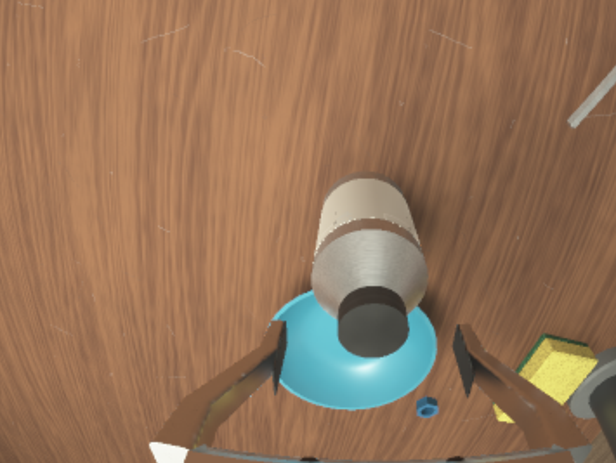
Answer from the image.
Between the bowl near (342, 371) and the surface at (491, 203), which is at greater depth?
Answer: the bowl near (342, 371)
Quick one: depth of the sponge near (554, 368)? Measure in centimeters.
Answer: about 29.9 centimeters
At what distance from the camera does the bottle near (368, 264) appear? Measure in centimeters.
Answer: about 18.0 centimeters
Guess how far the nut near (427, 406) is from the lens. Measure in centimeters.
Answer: about 34.9 centimeters
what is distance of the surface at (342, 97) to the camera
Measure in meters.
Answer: about 0.249 meters
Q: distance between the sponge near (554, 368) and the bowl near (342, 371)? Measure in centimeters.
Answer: about 18.4 centimeters
